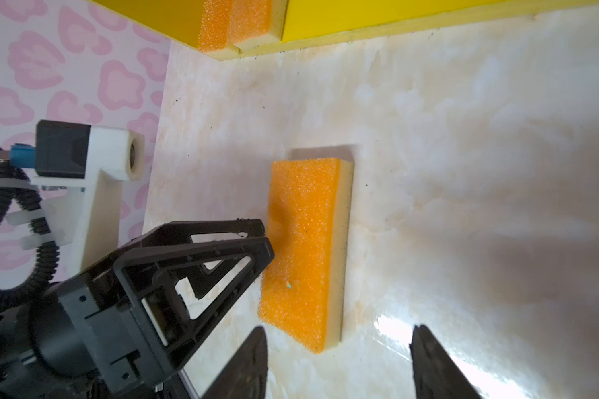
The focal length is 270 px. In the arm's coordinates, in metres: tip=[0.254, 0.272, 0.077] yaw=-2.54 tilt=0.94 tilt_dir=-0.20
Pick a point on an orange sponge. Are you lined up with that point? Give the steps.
Orange sponge: at (309, 202)
Where the gripper would land if lowered straight down: (425, 303)
Gap right in the picture ≈ -0.070 m
Gap up in the picture ≈ 0.055 m
Picture right, in the arm's axes = (cos(yaw), sin(yaw)) = (cos(-2.54), sin(-2.54)) = (-0.824, -0.566)
Picture up, in the arm's axes = (-sin(yaw), cos(yaw)) = (0.566, -0.824)
Move = gap right × picture right + gap up × picture up = -0.070 × (-0.824, -0.566) + 0.055 × (0.566, -0.824) = (0.089, -0.006) m
New position = tip + move = (0.254, 0.272) + (0.089, -0.006) = (0.343, 0.266) m
Distance to move = √(0.089² + (-0.006)²) = 0.089 m
Lined up (within 0.02 m)? 0.089 ≥ 0.02, so no
